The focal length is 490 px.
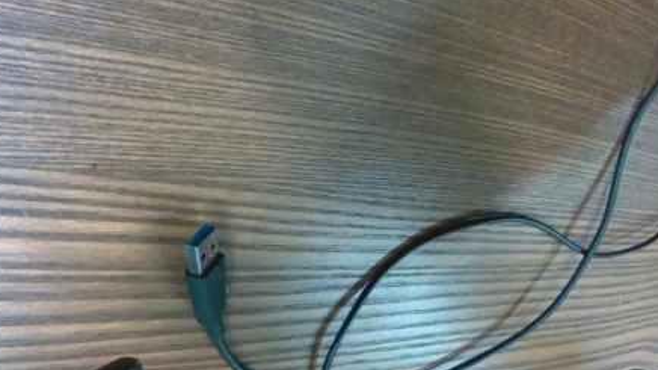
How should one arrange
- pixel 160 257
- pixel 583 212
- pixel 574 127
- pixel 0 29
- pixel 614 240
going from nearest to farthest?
pixel 0 29 < pixel 160 257 < pixel 574 127 < pixel 583 212 < pixel 614 240

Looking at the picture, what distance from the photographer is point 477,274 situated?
0.25 metres

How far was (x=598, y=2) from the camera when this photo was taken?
0.21 metres

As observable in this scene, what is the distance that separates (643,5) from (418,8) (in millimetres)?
124

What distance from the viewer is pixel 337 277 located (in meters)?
0.21

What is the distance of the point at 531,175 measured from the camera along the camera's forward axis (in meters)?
0.23

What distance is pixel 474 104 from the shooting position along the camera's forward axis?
0.667 feet

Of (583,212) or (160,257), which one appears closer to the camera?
(160,257)

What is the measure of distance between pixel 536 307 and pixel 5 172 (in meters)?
0.27

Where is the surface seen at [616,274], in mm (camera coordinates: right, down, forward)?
(194, 60, 307)

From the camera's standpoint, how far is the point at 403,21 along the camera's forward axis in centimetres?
17.7

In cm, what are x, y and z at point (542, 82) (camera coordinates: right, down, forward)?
(9.6, -4.6, 21.3)

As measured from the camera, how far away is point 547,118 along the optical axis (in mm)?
223

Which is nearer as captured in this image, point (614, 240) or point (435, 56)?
point (435, 56)

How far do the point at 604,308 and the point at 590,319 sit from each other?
0.52 inches

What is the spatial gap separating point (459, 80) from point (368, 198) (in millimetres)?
60

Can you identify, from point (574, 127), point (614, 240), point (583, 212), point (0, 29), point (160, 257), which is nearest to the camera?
point (0, 29)

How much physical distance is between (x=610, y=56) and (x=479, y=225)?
10.2 cm

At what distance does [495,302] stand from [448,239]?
0.214ft

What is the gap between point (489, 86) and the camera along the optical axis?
0.20 m

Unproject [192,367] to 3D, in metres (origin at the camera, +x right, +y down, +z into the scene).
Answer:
(-0.055, 0.075, 0.203)

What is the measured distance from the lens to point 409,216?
0.704 feet
